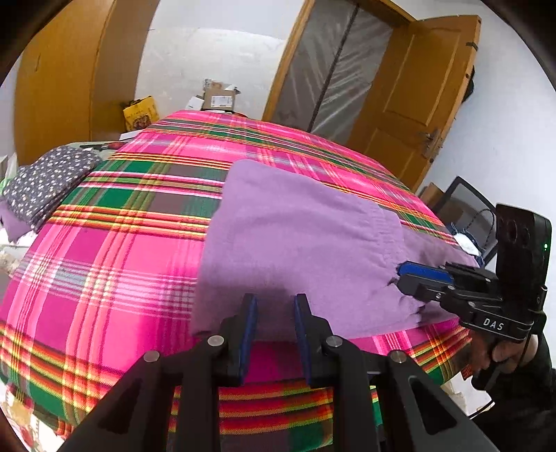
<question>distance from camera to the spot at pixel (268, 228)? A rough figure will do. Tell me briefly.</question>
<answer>Its depth is about 172mm.</answer>
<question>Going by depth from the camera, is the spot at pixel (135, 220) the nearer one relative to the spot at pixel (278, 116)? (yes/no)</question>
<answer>Yes.</answer>
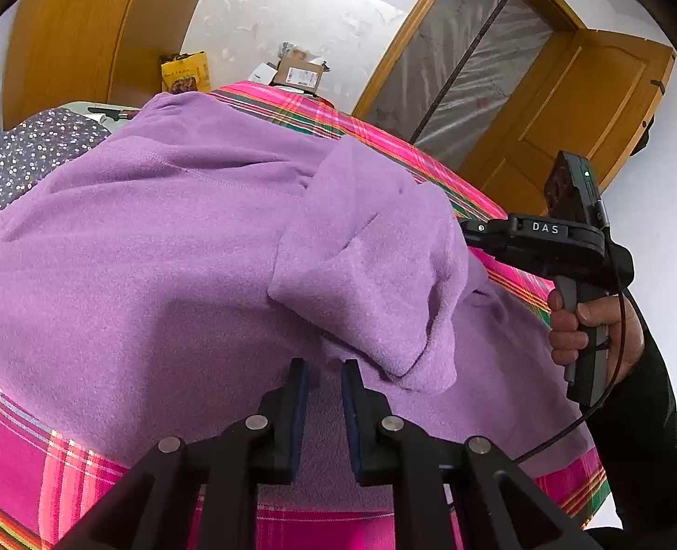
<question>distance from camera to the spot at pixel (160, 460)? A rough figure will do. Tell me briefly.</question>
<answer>Its depth is about 52mm.</answer>
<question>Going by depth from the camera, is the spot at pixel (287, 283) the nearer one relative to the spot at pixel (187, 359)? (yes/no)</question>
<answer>No.</answer>
